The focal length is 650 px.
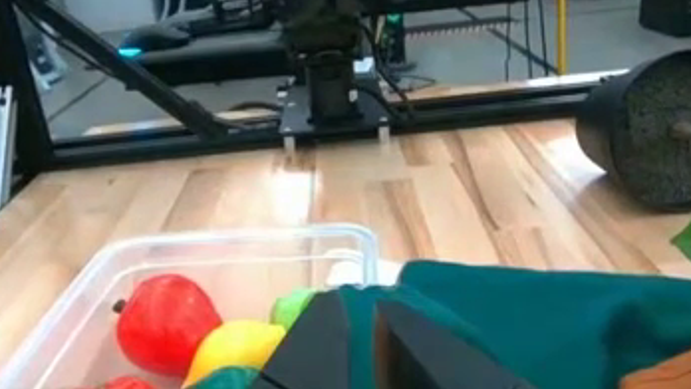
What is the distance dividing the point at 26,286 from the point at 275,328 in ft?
0.865

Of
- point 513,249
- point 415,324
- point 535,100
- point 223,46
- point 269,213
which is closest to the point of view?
point 415,324

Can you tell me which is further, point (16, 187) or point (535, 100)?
point (535, 100)

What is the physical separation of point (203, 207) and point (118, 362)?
259mm

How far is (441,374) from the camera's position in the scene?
77 mm

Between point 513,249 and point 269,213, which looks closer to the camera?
point 513,249

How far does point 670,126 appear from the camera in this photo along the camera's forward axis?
51.4 cm

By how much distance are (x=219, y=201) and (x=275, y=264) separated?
0.247m

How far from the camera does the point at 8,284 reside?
496mm

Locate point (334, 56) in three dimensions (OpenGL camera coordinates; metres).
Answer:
(-0.014, 0.152, -0.725)

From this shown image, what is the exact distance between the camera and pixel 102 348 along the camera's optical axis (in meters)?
0.354

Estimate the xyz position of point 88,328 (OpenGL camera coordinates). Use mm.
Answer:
(-142, -74, -342)

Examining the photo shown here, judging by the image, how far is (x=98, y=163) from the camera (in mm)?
753

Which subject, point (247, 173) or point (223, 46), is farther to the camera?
point (223, 46)

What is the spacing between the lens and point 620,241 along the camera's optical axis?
483 mm

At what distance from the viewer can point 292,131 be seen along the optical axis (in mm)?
729

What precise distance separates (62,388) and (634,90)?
444 millimetres

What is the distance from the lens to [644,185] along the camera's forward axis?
0.530m

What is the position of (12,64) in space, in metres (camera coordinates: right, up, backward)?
(-0.374, 0.146, -0.699)

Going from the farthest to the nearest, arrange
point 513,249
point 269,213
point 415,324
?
1. point 269,213
2. point 513,249
3. point 415,324

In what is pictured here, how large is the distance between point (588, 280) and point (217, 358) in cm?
24.5

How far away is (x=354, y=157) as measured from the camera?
69.3cm

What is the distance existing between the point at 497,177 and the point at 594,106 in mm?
105
